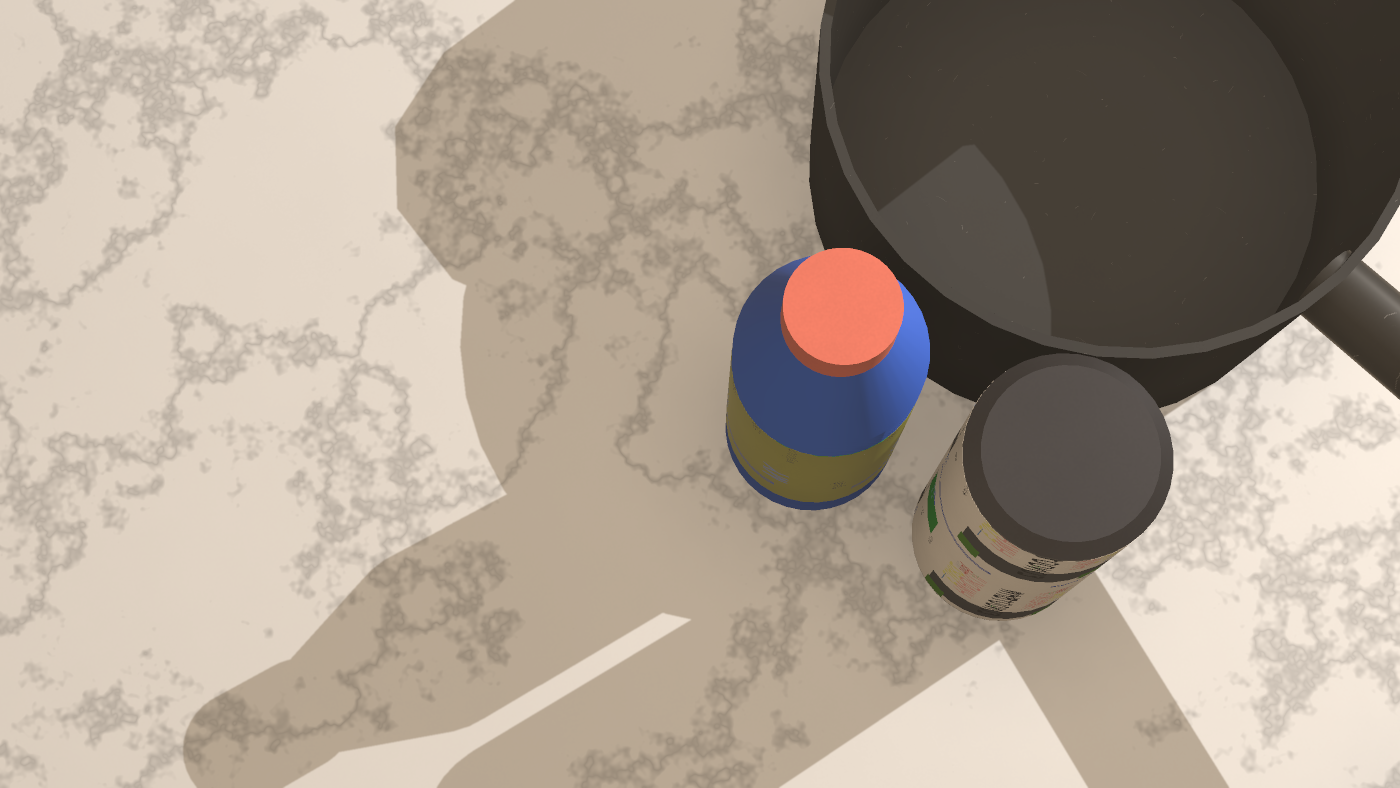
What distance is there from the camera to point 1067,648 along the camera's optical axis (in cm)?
67.2

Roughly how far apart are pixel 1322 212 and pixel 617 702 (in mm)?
267

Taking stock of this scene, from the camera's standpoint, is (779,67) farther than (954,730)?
Yes

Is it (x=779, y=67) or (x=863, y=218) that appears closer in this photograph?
(x=863, y=218)

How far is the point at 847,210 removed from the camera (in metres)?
0.626

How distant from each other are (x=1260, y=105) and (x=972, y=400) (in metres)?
0.135

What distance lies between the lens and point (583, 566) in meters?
0.677

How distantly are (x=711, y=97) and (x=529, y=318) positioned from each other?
0.093 meters

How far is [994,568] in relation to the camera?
1.925 ft

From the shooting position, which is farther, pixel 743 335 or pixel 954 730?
pixel 954 730

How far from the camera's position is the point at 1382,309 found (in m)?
0.596

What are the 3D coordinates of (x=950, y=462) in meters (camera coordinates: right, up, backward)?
(0.066, -0.018, -0.579)

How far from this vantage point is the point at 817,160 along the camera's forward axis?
0.658 metres

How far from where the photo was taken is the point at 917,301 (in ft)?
2.044

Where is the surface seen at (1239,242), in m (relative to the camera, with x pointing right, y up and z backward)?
(0.171, 0.048, -0.697)

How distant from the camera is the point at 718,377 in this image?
2.264ft

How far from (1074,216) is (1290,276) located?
70 millimetres
